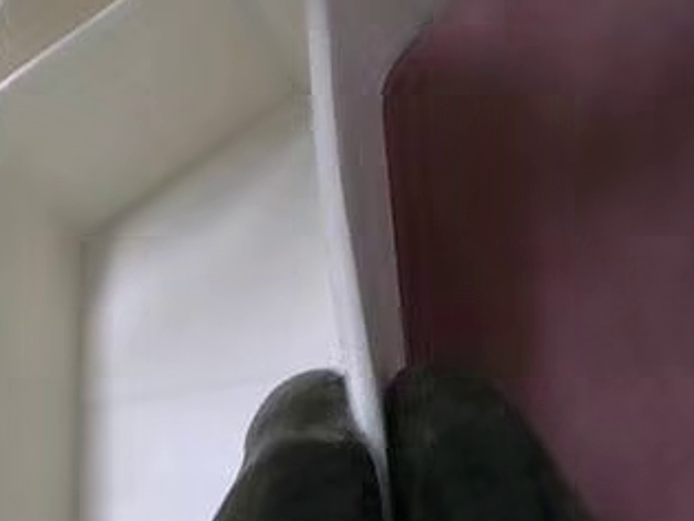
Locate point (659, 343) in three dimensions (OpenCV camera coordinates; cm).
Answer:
(4.4, 1.2, 12.9)

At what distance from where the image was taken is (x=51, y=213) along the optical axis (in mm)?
167

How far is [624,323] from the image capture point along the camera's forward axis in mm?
132

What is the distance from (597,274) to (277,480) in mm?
82

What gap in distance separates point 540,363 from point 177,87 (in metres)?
0.077

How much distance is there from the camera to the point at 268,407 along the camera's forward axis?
85mm

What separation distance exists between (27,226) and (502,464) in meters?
0.118

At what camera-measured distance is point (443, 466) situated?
0.229 feet

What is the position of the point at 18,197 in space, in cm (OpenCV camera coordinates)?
(-5.9, -1.1, 16.0)

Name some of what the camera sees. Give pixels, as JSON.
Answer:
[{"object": "thin white edge wall", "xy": [348, 232]}]

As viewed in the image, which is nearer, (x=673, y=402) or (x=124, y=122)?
(x=673, y=402)

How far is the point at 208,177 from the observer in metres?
0.169

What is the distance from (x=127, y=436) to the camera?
0.151 meters

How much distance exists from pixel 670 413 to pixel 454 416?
0.200ft

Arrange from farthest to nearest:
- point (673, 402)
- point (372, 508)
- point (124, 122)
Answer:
point (124, 122) > point (673, 402) > point (372, 508)

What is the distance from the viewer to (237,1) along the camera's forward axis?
13.9 cm

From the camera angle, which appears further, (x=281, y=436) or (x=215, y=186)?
(x=215, y=186)

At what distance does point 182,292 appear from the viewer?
0.161 m
